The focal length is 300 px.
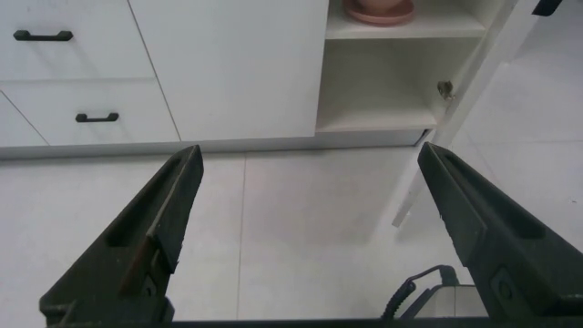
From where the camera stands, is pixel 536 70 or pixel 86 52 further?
pixel 536 70

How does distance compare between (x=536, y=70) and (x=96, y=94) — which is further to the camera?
(x=536, y=70)

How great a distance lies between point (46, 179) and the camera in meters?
0.902

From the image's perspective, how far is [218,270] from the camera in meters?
0.746

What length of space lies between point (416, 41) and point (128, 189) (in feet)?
3.368

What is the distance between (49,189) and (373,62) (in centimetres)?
114.2

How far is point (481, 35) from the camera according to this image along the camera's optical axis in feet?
2.283

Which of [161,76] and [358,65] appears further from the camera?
[358,65]

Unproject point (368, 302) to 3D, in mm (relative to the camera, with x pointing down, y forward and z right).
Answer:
(313, 708, 184)

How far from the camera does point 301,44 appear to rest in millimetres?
668

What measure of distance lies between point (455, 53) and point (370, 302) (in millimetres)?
681

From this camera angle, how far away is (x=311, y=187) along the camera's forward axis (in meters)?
0.912

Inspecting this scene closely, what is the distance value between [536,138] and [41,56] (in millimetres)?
1543

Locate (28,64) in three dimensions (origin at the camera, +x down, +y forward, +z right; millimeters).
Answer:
(-234, 656, -578)

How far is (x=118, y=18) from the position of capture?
1.938ft

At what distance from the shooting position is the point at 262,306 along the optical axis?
69.5 centimetres

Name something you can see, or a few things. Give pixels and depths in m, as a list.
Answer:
- plate [380, 19]: 0.684 m

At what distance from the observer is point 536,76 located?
1370 mm
